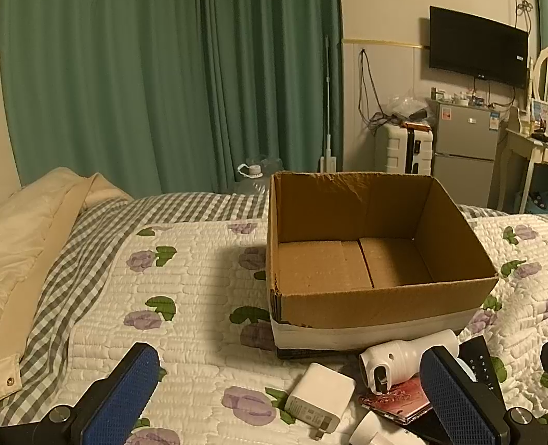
### Which sits in front relative to the camera, the point at [350, 429] or the point at [354, 143]?
The point at [350, 429] is closer to the camera.

### Which sits in front relative to the camera, the point at [477, 197] or the point at [257, 137]?
The point at [477, 197] is closer to the camera.

### Which sits in front relative to the camera, the point at [414, 433] or the point at [496, 107]?
The point at [414, 433] is closer to the camera.

